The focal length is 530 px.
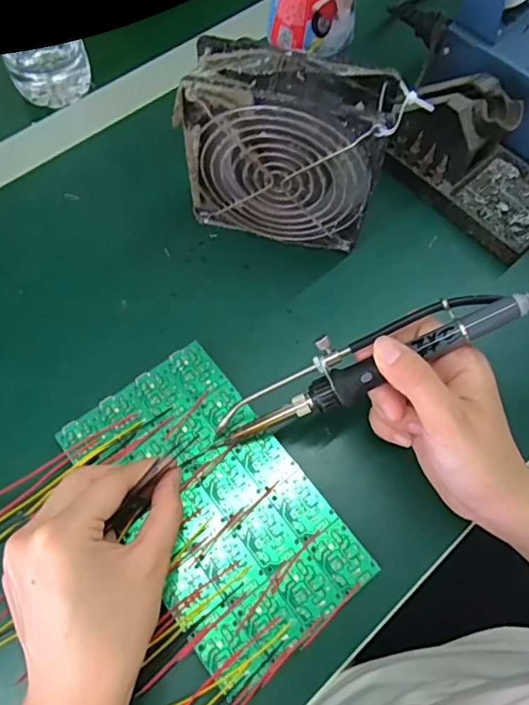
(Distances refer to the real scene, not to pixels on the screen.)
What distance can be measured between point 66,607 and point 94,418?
11.5cm

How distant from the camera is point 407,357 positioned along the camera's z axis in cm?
27.3

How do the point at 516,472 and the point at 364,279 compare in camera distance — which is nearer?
the point at 516,472

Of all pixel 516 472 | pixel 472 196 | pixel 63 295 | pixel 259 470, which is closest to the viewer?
pixel 516 472

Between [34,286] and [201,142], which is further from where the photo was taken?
[34,286]

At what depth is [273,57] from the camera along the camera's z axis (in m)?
0.295

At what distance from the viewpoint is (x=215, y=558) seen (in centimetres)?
28.9

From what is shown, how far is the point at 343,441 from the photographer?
0.333m

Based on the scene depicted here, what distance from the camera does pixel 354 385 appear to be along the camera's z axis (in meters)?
0.286

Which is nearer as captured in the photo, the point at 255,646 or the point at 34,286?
the point at 255,646

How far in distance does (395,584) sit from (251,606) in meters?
0.089

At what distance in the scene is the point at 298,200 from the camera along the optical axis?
1.135 feet

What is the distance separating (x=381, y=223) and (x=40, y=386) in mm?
264

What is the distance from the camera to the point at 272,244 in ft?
1.274

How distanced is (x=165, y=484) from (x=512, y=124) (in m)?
0.326

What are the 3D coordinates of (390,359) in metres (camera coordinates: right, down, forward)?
(0.066, 0.004, 0.275)

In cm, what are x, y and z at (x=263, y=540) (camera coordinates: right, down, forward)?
(-0.1, 10.5, 29.4)

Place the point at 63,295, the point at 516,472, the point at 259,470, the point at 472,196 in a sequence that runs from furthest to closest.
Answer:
1. the point at 472,196
2. the point at 63,295
3. the point at 259,470
4. the point at 516,472

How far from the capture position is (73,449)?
0.309 metres

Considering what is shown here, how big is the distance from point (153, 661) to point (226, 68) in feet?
1.041

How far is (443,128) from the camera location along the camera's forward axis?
0.367 m

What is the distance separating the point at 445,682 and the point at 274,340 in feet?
0.885

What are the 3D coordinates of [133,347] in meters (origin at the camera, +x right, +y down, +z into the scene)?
(-0.088, -0.004, 0.352)
